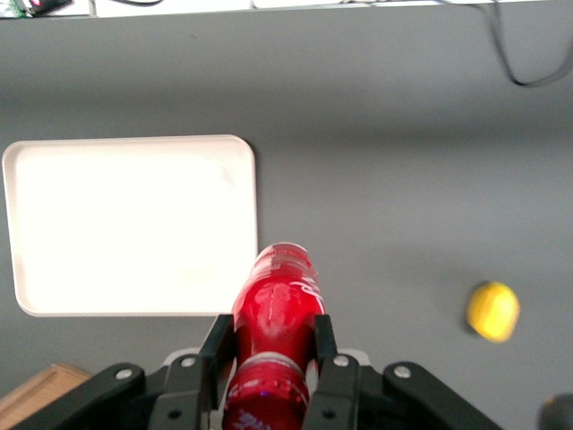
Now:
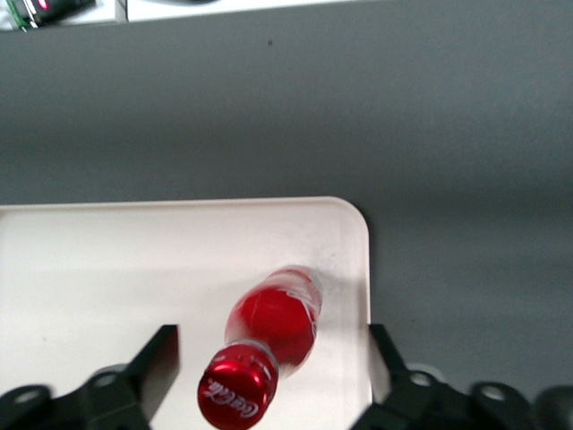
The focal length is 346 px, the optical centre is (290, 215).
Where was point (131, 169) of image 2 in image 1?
[106, 118]
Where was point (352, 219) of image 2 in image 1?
[244, 149]
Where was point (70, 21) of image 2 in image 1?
[56, 13]
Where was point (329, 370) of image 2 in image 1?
[232, 238]
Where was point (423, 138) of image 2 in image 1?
[287, 100]
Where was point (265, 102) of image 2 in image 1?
[191, 76]
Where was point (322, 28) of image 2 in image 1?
[227, 27]
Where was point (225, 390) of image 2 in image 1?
moved
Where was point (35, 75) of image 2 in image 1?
[35, 52]
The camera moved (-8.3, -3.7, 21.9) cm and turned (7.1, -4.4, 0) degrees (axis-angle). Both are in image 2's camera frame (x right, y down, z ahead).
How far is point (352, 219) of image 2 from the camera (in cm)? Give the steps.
Match in image 1: (244, 149)
Lens distortion: small
With the camera's turn undone = (244, 149) rotated by (-7.1, 4.4, 0) degrees = (271, 193)
Parallax in x = 271 − 352 = -81 px
Pixels from centre = 271 − 290 = -19 px
Depth = (focal length × move right − pixels from centre × move ahead) ÷ parallax = (346 × (-8.3) − (-19) × 21.9) ÷ (-81) = (-2871.8 − (-416.1)) ÷ (-81) = -2455.7 ÷ (-81) = 30.3 cm
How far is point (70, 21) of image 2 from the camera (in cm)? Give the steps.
Match in image 1: (56, 13)
Lens distortion: small
With the camera's turn undone = (56, 13) rotated by (-7.1, 4.4, 0) degrees = (105, 74)
Parallax in y = 74 − 21 = 53 px
Pixels from centre = 74 − 215 = -141 px
Depth = (focal length × move down − pixels from centre × move ahead) ÷ parallax = (346 × (-3.7) − (-141) × 21.9) ÷ 53 = (-1280.2 − (-3087.9)) ÷ 53 = 1807.7 ÷ 53 = 34.1 cm
